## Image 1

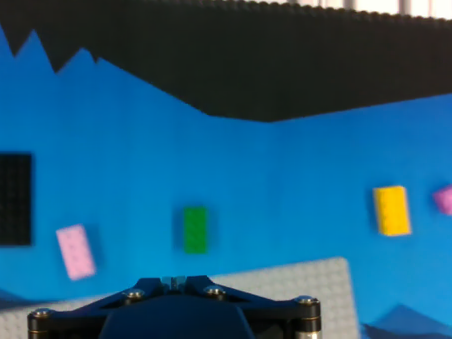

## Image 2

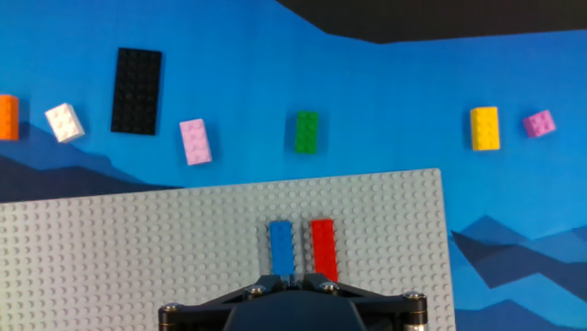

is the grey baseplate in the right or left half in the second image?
left
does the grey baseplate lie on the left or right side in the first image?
right
